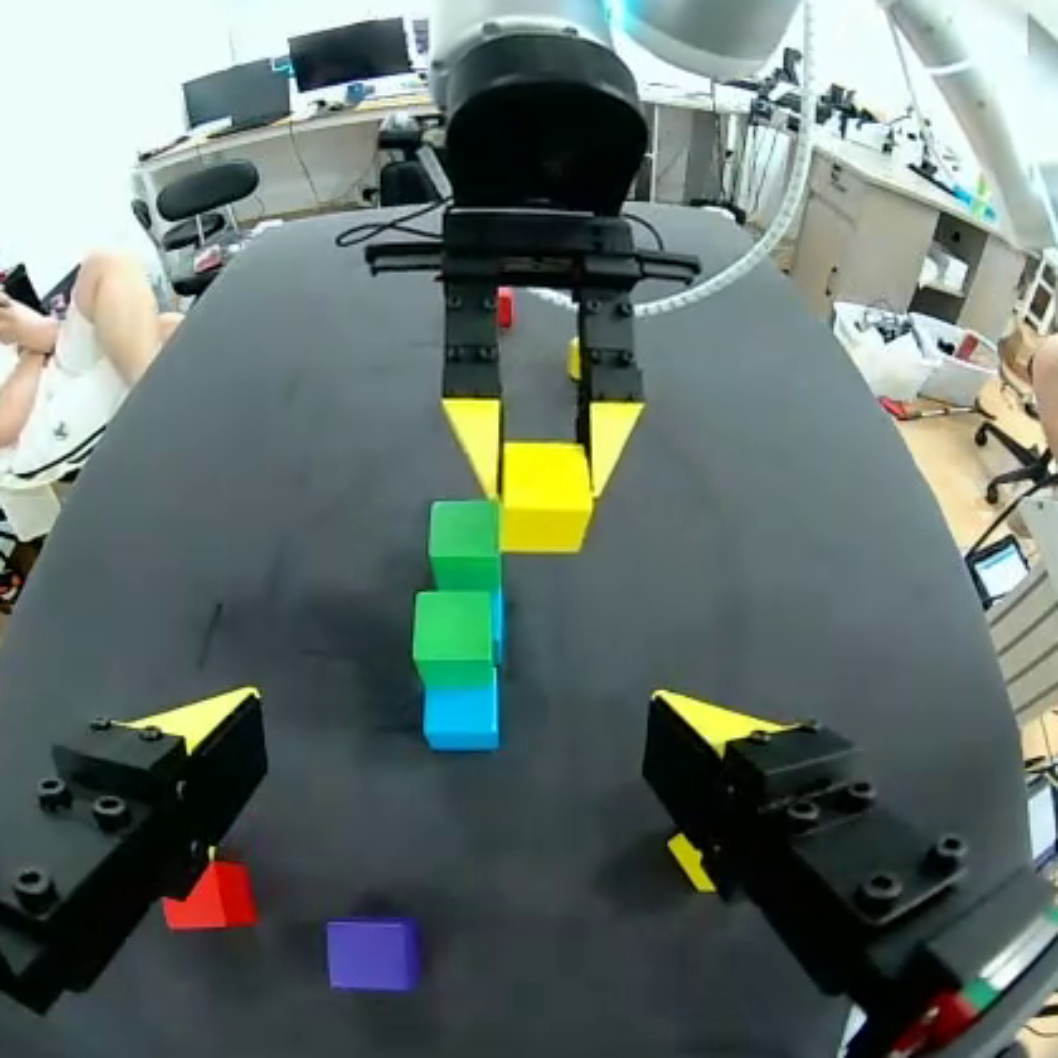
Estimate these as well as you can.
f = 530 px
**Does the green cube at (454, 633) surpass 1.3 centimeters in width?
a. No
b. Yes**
b

